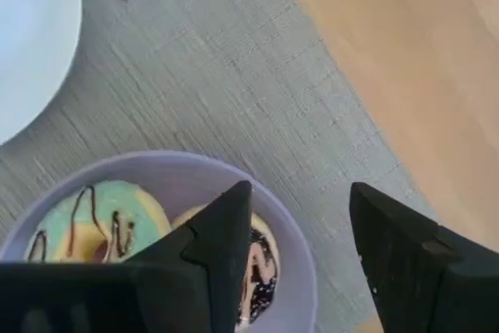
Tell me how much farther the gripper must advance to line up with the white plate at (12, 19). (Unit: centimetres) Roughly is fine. 12 cm.
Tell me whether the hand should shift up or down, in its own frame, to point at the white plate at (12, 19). Up.
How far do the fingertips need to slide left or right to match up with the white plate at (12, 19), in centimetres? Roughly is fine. Left: 17 cm.
